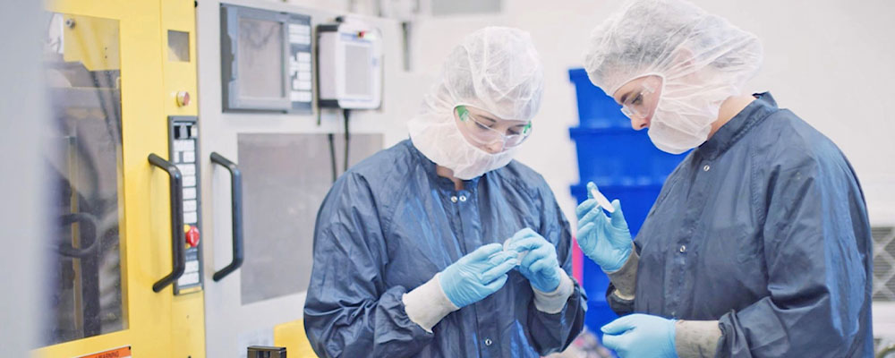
The safety glasses at <491, 128> lies at a distance from pixel <890, 234> of about 124 cm.
The camera is separated from the blue nitrile glove at <603, 234> by 204 cm.
The range from the camera to the safety glasses at <491, 128> is 204 cm.
The z-distance from the camera to pixel <636, 74> is 190 cm.
Pixel <771, 157> has a depth from the camera of 176 cm.
From the viewpoint of this photo, pixel <325, 123> is 247 cm away.
Taking depth into account, the blue nitrile glove at <603, 234> and pixel <325, 123> are 75 cm apart.
